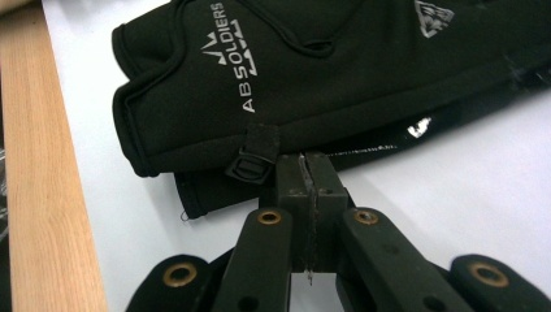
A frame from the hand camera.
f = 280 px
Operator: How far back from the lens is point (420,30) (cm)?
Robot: Approximately 12.3 cm.
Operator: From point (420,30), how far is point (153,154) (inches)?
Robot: The distance is about 4.9 in.
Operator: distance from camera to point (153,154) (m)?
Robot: 0.107 m from the camera.
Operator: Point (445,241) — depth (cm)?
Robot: I'd estimate 10.3 cm.
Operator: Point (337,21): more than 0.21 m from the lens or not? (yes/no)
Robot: No
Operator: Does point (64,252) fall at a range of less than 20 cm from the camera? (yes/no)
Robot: Yes
